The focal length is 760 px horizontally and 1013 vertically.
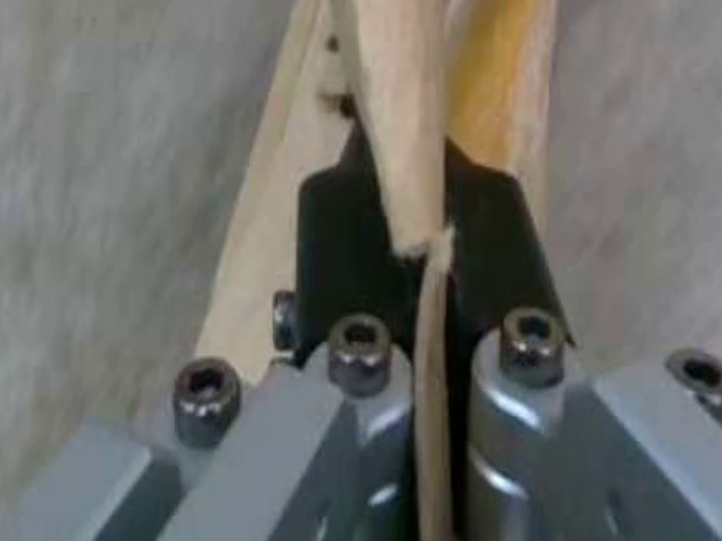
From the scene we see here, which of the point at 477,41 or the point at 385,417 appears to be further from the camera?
the point at 477,41

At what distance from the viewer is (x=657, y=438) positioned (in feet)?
0.254

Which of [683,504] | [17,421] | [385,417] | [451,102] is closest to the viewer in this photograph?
[683,504]

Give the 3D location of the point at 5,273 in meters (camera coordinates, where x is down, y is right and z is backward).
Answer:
(0.001, -0.079, -0.166)

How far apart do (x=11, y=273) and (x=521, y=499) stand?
121mm

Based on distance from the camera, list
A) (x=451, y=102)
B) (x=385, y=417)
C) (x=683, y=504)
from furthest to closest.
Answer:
(x=451, y=102)
(x=385, y=417)
(x=683, y=504)

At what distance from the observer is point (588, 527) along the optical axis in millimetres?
87

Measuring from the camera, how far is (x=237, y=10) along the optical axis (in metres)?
0.176

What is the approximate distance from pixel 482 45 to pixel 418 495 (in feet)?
0.226

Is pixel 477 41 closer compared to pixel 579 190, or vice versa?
pixel 477 41

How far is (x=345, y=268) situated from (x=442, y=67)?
3.0cm

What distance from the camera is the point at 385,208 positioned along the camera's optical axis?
115 mm

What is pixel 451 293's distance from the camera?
10.8cm

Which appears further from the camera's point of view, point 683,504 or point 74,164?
point 74,164

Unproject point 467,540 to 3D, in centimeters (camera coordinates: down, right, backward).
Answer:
(2.7, 1.4, -10.5)

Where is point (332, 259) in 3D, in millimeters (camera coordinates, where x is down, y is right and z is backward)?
(-1, -4, -111)

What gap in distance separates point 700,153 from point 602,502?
0.111 meters

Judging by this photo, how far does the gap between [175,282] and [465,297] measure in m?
0.082

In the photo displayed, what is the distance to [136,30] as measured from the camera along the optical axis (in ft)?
0.572

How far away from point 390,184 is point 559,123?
0.245ft

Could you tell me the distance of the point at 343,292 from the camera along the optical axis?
10.8 cm

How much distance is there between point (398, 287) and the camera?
0.358 ft

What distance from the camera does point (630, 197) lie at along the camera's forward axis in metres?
0.173
